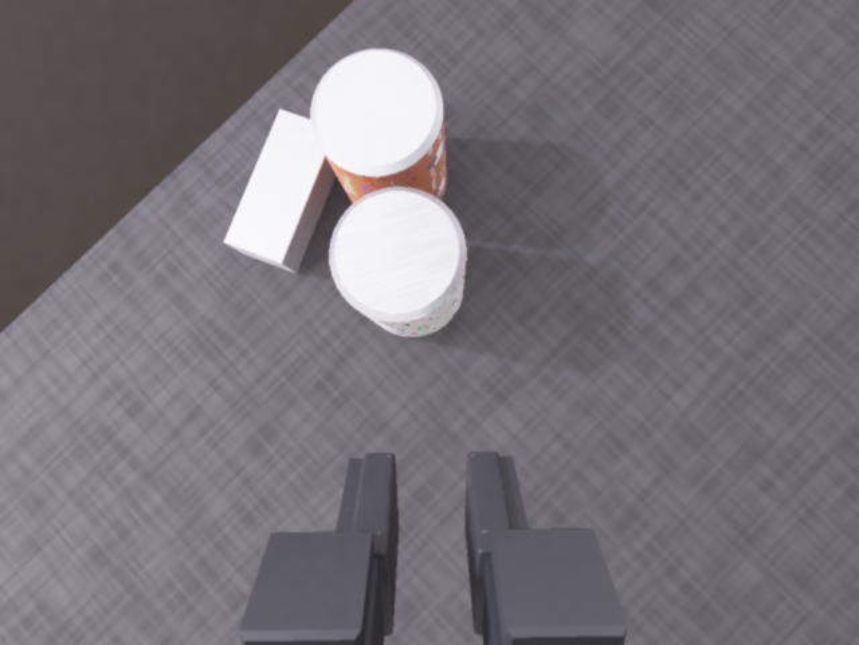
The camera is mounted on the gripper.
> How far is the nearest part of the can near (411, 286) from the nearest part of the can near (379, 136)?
7 millimeters
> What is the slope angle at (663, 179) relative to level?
0 deg
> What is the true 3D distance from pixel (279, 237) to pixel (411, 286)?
132 millimeters
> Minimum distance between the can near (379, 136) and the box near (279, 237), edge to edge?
9 millimeters
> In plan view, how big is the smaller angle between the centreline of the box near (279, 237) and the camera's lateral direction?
69 deg
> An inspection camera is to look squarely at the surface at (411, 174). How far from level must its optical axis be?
0 deg
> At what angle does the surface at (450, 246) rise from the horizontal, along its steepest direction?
0 deg
